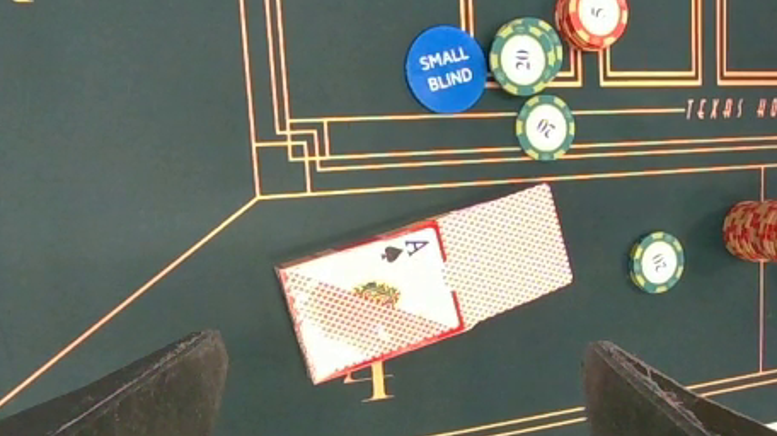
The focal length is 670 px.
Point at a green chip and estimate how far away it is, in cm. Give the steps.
Pixel: (546, 120)
Endpoints: (546, 96), (546, 159)
Span in the image = 159 - 96 = 63 px
Real span ~ 3.8 cm
Distance from the camera = focal length * real span / span in the image = 670 * 3.8 / 63 = 40.4 cm
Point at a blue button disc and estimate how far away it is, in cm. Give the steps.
Pixel: (447, 63)
Endpoints: (446, 26), (446, 113)
Span in the image = 113 - 26 = 87 px
Real span ~ 4.8 cm
Distance from the camera = focal length * real span / span in the image = 670 * 4.8 / 87 = 37.0 cm
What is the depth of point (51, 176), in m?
0.324
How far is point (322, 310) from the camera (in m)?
0.353
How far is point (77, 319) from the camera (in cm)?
33.5
